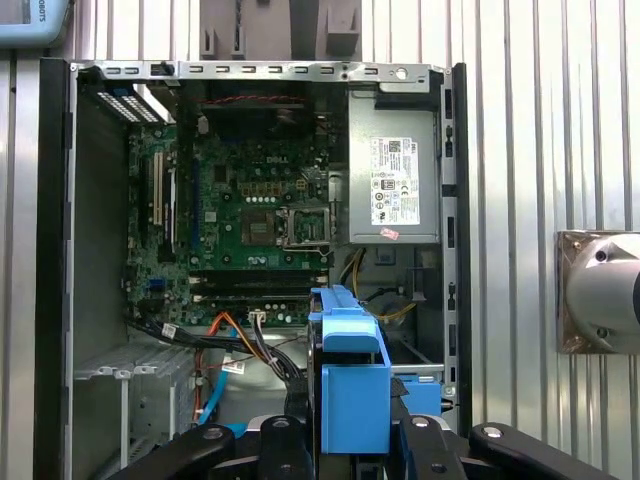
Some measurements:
what is the distance from camera to point (238, 31) minus the distance to point (398, 135)
Answer in centimetres. Number only.
Answer:
13.2
Camera distance of point (286, 264), in centimetres? Number only.
Answer:
48.1
depth of point (582, 138)
Answer in centimetres. Number only.
Answer:
52.4
How far is point (535, 128) from where the picture was taken, in centimetres? Number only.
Answer:
52.2
